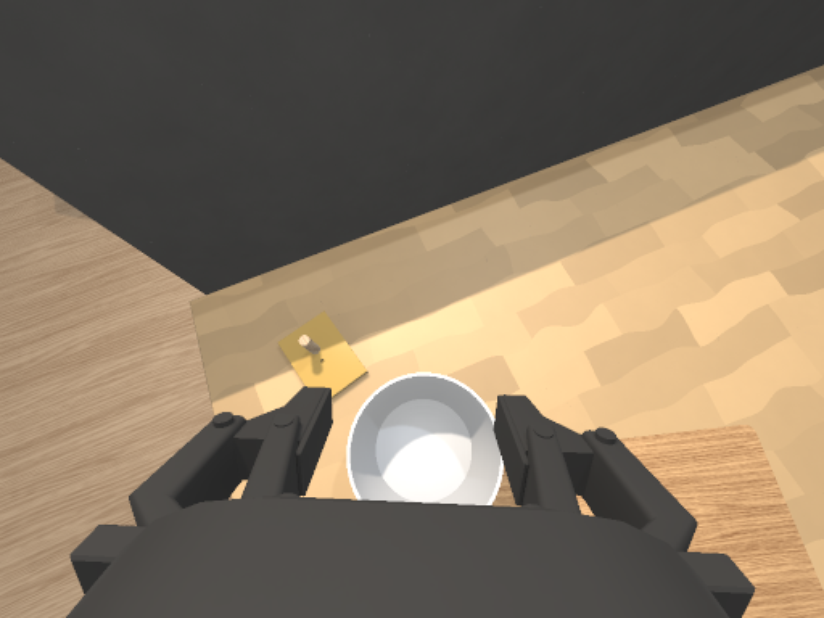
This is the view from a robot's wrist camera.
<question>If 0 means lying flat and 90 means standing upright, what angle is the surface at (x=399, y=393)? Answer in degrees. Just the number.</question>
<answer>79</answer>
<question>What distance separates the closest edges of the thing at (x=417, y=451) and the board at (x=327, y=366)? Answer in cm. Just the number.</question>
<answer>5.1</answer>
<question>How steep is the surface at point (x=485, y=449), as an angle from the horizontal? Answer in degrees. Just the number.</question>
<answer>79</answer>
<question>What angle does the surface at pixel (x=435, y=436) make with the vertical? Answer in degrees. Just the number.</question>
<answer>90</answer>
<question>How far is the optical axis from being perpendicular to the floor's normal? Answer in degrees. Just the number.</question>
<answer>70</answer>
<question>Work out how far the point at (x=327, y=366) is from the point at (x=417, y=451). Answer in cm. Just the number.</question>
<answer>15.3</answer>
